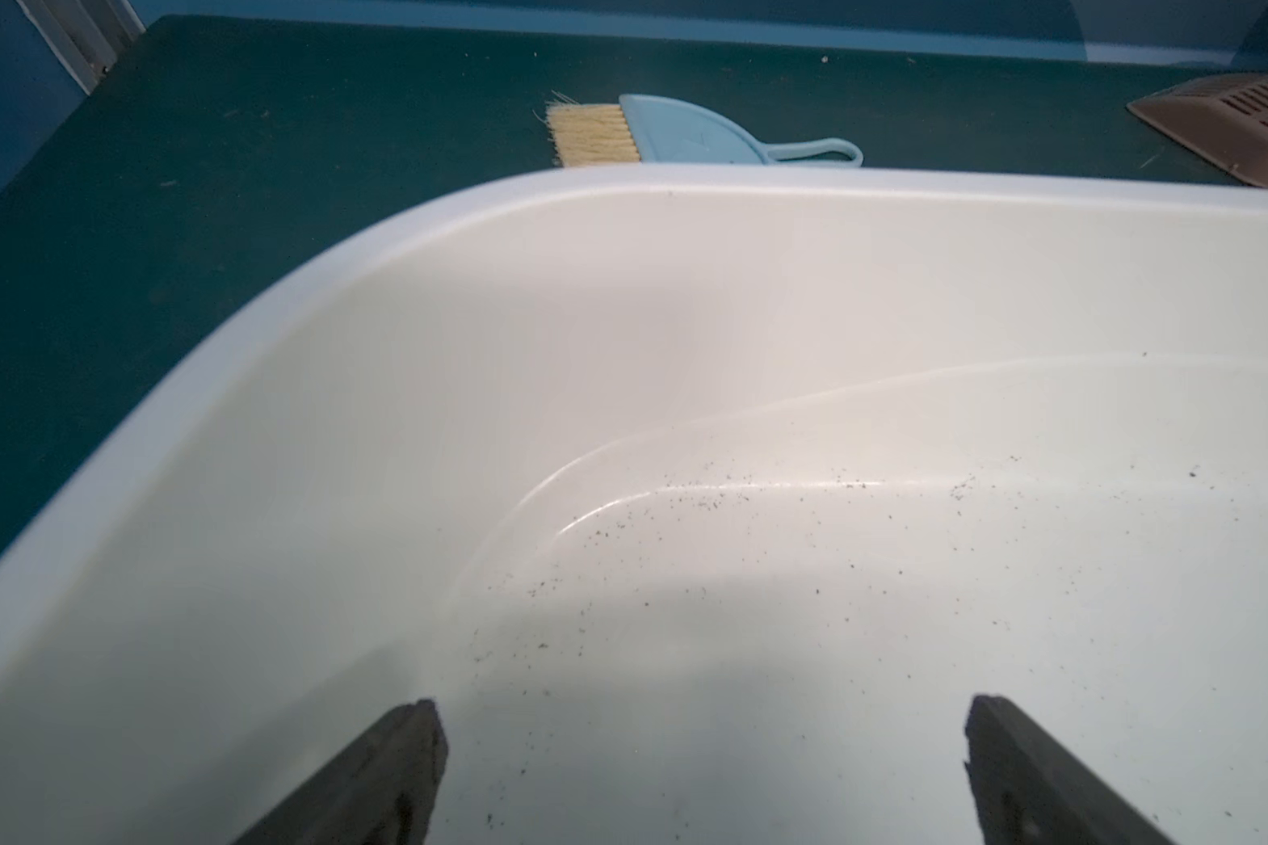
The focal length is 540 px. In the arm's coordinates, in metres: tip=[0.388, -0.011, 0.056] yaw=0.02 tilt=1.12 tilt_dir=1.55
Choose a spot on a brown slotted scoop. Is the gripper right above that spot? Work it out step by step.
Brown slotted scoop: at (1250, 124)
Where the gripper would land: (694, 724)
Error right in the picture ≈ 0.299 m
Error up in the picture ≈ 0.264 m
Picture right, in the arm's axes = (cos(yaw), sin(yaw)) = (cos(0.02), sin(0.02)) = (1.000, 0.020)
Picture up, in the arm's axes = (-sin(yaw), cos(yaw)) = (-0.020, 1.000)
Move = error right × picture right + error up × picture up = 0.299 × (1.000, 0.020) + 0.264 × (-0.020, 1.000) = (0.294, 0.270) m
Target = tip + move = (0.388, -0.011) + (0.294, 0.270) = (0.682, 0.259) m
Distance to move = √(0.294² + 0.270²) = 0.399 m
Lined up (within 0.02 m)? 0.399 ≥ 0.02, so no
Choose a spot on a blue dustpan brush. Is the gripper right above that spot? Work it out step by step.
Blue dustpan brush: at (678, 135)
Where the gripper would land: (694, 724)
Error right in the picture ≈ -0.010 m
Error up in the picture ≈ 0.232 m
Picture right, in the arm's axes = (cos(yaw), sin(yaw)) = (cos(0.02), sin(0.02)) = (1.000, 0.020)
Picture up, in the arm's axes = (-sin(yaw), cos(yaw)) = (-0.020, 1.000)
Move = error right × picture right + error up × picture up = -0.010 × (1.000, 0.020) + 0.232 × (-0.020, 1.000) = (-0.015, 0.232) m
Target = tip + move = (0.388, -0.011) + (-0.015, 0.232) = (0.373, 0.221) m
Distance to move = √((-0.015)² + 0.232²) = 0.232 m
Lined up (within 0.02 m)? 0.232 ≥ 0.02, so no
